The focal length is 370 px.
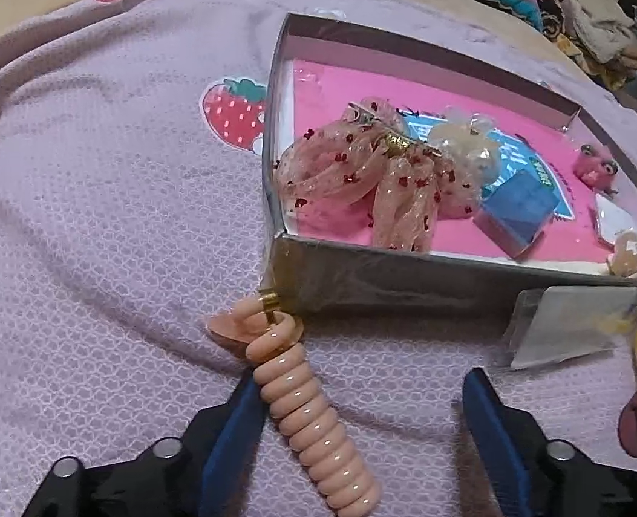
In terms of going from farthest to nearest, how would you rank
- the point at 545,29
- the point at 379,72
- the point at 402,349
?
1. the point at 545,29
2. the point at 379,72
3. the point at 402,349

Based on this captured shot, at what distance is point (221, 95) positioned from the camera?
20.5 centimetres

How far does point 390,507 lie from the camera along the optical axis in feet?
0.312

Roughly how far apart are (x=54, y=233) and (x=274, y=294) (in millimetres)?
101

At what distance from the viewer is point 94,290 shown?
0.380 feet

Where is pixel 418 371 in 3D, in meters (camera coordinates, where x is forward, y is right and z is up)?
(0.125, 0.035, -0.040)

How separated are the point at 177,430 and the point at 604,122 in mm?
607

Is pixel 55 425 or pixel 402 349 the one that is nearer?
pixel 55 425

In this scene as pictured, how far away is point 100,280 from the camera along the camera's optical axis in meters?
0.118

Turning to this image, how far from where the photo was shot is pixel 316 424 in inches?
3.89

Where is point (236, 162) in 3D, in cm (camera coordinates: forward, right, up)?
(17.6, -4.0, 4.7)

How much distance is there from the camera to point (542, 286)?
11.8 centimetres

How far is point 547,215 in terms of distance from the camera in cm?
16.1

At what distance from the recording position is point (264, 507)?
90mm

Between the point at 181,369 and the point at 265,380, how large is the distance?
0.030m

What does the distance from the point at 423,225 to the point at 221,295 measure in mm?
79

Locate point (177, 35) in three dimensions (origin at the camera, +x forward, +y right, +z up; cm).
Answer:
(23.9, -11.4, 17.4)

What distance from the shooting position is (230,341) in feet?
0.359

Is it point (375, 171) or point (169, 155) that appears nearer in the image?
point (375, 171)

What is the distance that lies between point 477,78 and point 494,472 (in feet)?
1.021

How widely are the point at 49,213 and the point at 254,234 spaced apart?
9.6 cm

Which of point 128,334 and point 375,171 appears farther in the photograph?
point 375,171

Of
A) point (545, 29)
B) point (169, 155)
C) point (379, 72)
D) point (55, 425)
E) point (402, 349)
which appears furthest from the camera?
point (545, 29)
